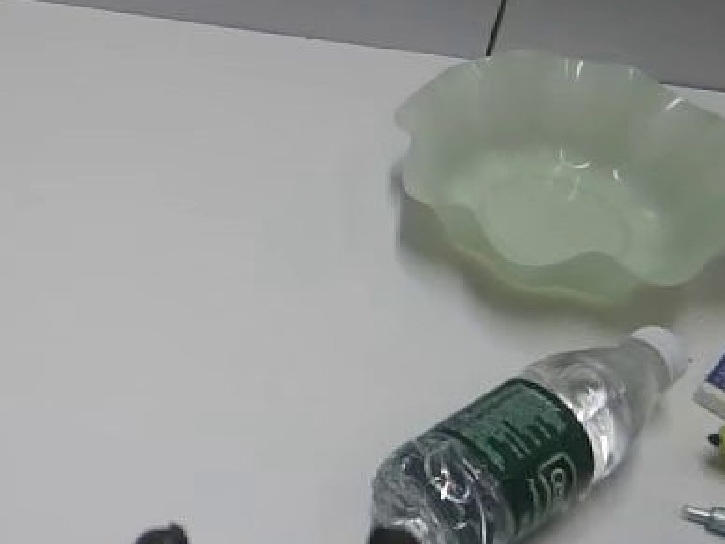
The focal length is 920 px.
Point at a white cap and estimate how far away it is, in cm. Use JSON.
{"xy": [662, 339], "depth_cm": 42.7}
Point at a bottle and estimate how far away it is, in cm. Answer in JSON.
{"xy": [522, 455], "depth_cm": 36.4}
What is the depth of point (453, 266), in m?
0.54
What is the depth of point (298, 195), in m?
0.57
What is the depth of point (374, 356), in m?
0.49
